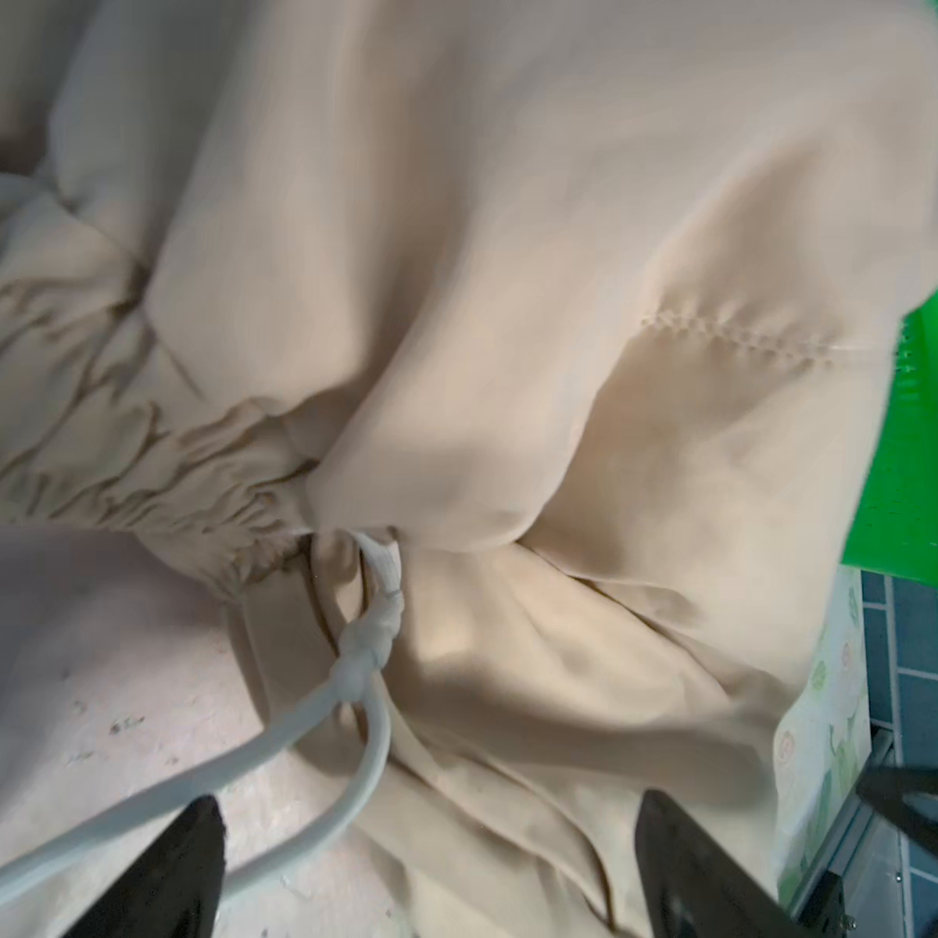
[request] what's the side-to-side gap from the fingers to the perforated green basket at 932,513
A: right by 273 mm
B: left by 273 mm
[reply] A
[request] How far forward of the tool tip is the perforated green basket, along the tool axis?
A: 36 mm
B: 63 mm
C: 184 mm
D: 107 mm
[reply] C
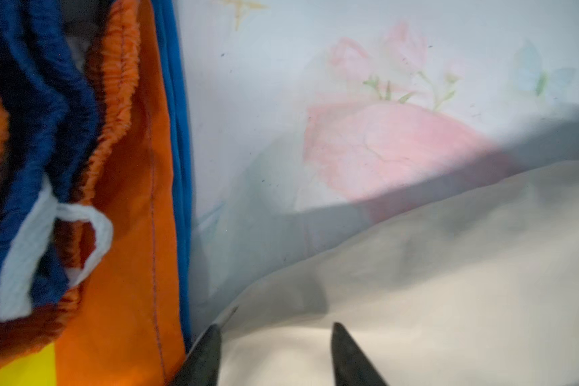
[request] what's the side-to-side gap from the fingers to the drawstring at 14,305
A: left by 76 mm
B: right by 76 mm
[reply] A
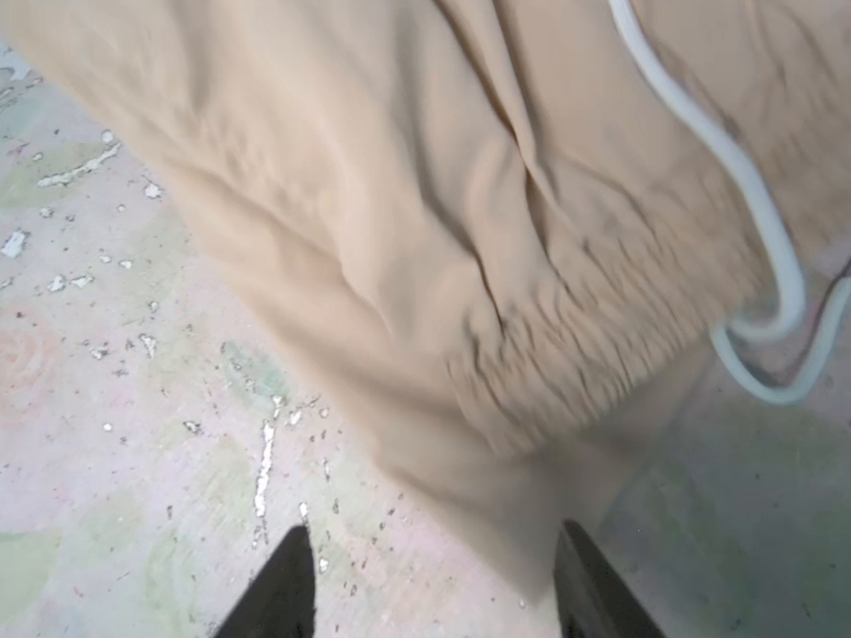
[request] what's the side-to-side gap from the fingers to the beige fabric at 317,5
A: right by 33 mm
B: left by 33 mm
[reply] B
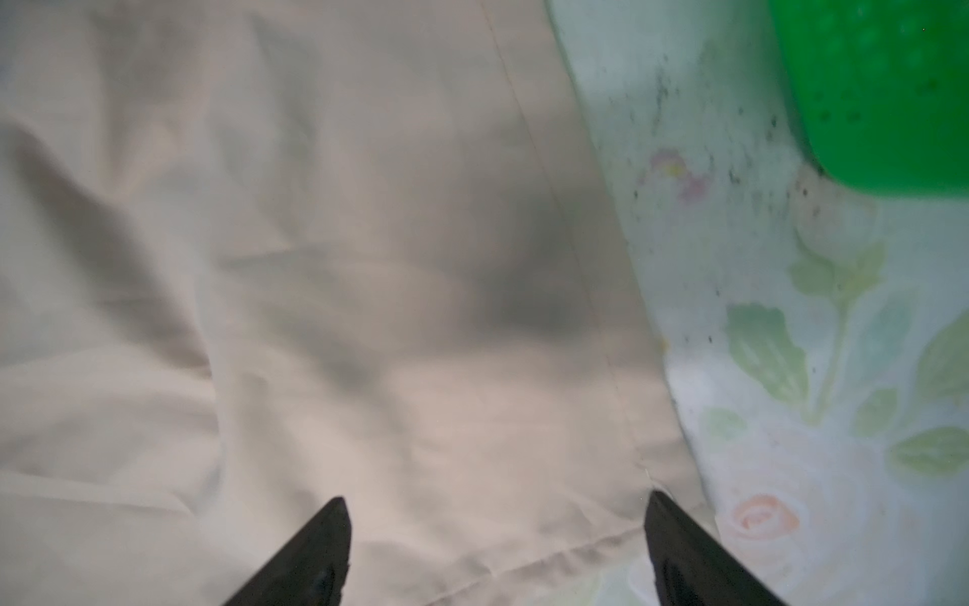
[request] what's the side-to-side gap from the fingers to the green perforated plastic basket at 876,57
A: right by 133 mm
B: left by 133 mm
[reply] A
